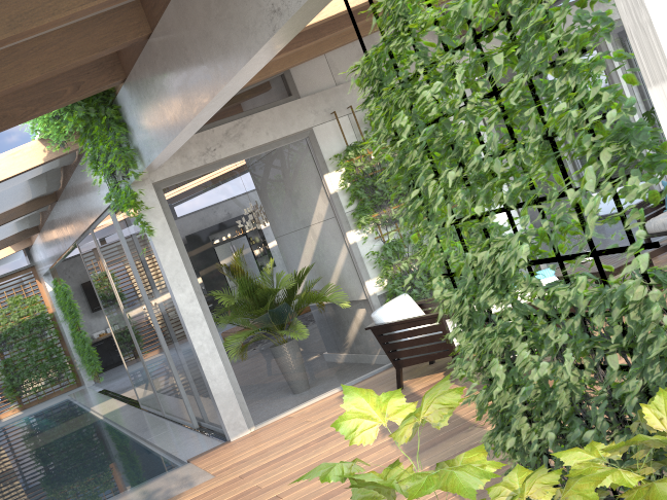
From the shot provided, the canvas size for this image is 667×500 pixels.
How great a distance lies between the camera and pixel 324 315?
9.48 m

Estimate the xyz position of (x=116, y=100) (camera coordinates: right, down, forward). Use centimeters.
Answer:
(-193, -133, 802)

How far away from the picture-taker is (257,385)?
360 inches

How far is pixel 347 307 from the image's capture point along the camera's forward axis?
31.4ft

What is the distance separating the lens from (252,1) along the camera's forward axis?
4664mm

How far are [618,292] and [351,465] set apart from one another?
1.71 m

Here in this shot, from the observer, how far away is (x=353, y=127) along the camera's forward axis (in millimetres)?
9785

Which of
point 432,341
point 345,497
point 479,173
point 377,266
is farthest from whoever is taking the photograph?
point 377,266

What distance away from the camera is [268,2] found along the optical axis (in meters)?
4.51

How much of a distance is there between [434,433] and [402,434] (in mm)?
5266

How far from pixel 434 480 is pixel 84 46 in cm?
548

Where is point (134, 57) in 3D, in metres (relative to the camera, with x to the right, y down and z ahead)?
(-1.56, -1.52, 7.09)

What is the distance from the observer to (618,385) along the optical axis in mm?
3320

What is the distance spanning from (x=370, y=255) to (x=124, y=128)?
2976 mm

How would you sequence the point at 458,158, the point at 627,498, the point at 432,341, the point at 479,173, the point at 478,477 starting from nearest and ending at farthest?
the point at 478,477 < the point at 627,498 < the point at 479,173 < the point at 458,158 < the point at 432,341

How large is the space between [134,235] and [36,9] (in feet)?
16.7

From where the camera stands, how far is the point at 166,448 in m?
9.99

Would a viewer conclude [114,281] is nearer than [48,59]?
No

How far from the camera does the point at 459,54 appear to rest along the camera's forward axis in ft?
10.8

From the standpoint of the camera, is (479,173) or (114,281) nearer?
(479,173)

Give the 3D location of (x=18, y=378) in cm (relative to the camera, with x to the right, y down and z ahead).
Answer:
(-732, 298, 2076)

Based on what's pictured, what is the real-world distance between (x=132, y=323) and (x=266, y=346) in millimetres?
3180

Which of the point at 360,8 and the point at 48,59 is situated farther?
the point at 360,8
